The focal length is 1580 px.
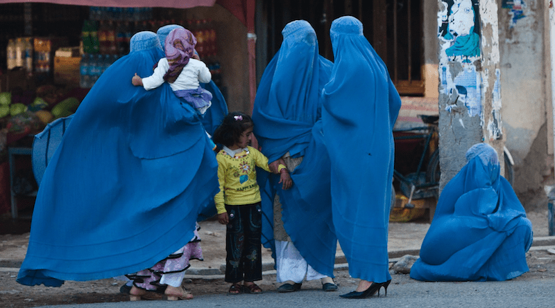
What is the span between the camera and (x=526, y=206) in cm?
1630

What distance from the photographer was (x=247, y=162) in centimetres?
933

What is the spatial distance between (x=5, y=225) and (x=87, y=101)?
23.2 feet

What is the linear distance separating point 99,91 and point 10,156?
7194 millimetres

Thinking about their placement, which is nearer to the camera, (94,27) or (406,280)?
(406,280)

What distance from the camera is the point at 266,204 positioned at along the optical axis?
9672 mm

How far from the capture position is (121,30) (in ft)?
53.2

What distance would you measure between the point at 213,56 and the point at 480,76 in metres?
4.72

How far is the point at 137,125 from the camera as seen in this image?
9.07 metres

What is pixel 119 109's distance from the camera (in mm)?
8961

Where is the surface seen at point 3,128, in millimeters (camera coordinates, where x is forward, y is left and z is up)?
(16203, 2815, 263)

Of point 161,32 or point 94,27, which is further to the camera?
point 94,27

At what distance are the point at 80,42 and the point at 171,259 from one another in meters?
8.17

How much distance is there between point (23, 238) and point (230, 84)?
143 inches

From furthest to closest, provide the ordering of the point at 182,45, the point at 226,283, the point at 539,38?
the point at 539,38
the point at 226,283
the point at 182,45

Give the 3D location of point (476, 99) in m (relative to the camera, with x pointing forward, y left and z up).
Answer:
(12.51, -1.57, 0.43)

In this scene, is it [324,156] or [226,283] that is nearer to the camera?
[324,156]

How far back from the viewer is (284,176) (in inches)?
366

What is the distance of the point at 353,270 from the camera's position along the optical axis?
862 centimetres

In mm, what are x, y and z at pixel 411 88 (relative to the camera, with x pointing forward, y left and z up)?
(16906, -1437, 705)

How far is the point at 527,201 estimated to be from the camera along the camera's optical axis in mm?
16359

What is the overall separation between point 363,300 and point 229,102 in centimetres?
832

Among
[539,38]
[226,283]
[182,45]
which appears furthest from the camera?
[539,38]
